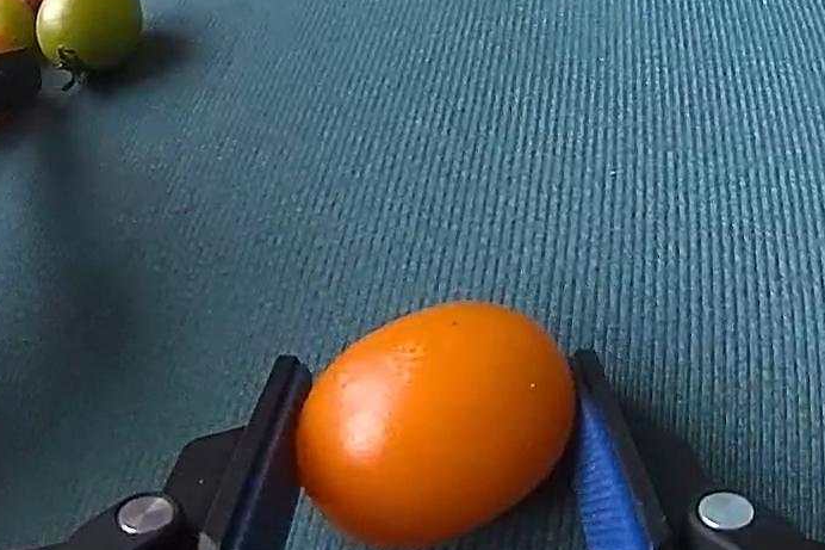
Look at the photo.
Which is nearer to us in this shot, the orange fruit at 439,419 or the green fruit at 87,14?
orange fruit

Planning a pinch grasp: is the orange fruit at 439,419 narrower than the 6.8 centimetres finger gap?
yes

